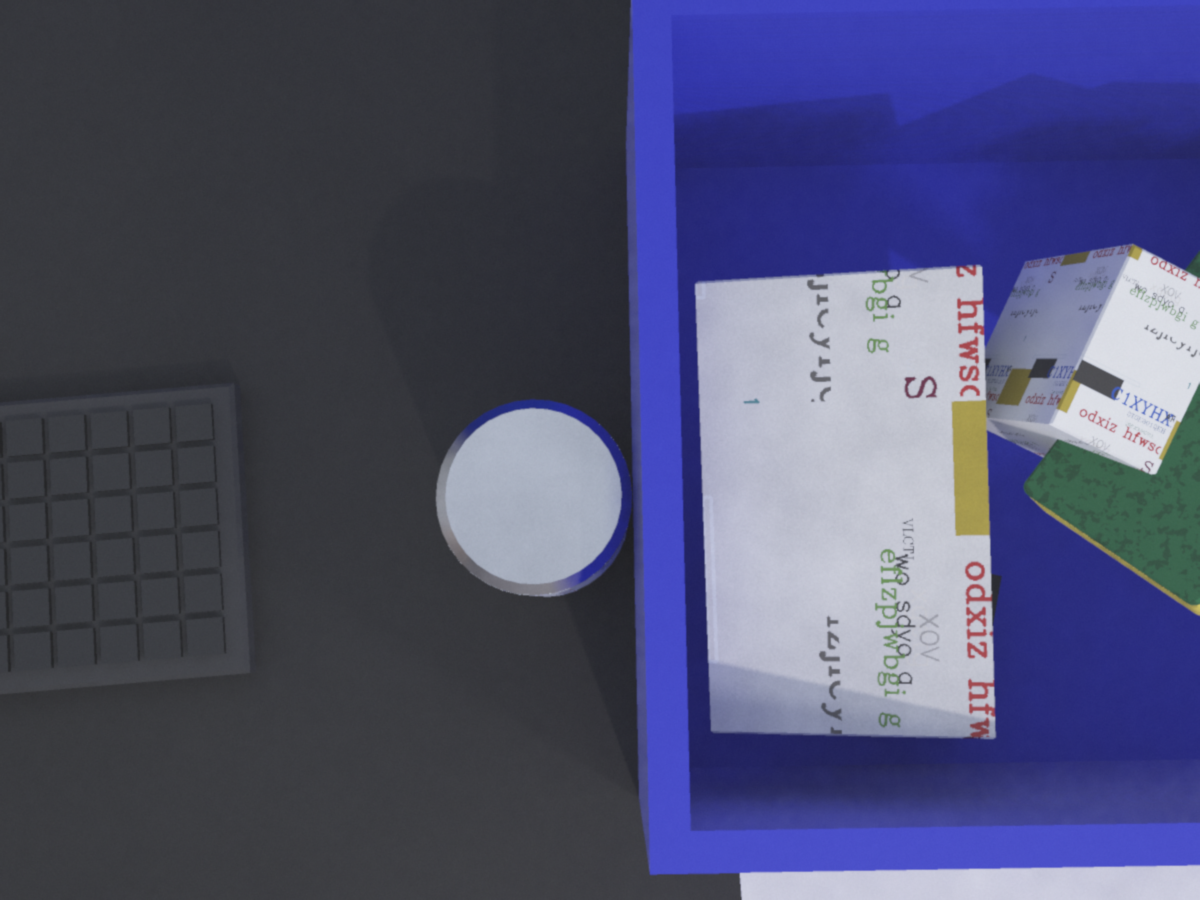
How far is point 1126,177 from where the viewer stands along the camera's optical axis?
0.632 m

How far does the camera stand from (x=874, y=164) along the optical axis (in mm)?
633

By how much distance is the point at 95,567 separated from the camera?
60.4cm

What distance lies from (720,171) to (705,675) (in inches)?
9.12

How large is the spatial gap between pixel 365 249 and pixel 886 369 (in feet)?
0.889

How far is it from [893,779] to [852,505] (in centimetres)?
14.0

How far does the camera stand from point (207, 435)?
607mm

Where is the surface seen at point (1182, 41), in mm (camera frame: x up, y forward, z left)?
(149, 498, -213)

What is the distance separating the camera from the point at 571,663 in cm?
61.2

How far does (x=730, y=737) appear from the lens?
60.5cm

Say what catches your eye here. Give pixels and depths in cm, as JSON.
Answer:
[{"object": "box", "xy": [847, 504], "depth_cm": 47.9}]

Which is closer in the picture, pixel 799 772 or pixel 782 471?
pixel 782 471

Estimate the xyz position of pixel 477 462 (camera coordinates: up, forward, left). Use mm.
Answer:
(-5, 512, 46)

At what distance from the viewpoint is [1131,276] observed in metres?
0.451

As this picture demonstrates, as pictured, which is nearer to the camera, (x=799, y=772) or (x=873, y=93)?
(x=873, y=93)

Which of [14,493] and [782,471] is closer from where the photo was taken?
[782,471]

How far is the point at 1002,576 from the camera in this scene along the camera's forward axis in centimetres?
61.2

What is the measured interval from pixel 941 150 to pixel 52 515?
43.0cm
